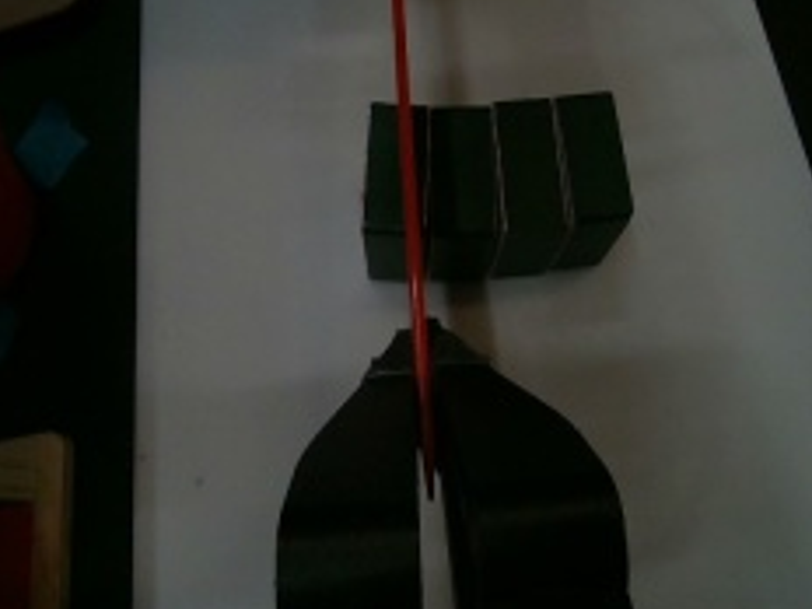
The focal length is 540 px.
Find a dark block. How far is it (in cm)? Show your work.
Pixel: (596, 183)
Endpoints: (563, 181), (629, 182)
Size in pixels = √((629 − 563)² + (182 − 181)²) = 66 px
Physical size ≈ 1.9 cm
Distance from the camera = focal length × physical size ÷ size in pixels = 540 × 1.9 ÷ 66 = 15.5 cm
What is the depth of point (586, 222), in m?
0.15
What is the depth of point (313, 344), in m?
0.18
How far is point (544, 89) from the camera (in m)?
0.20
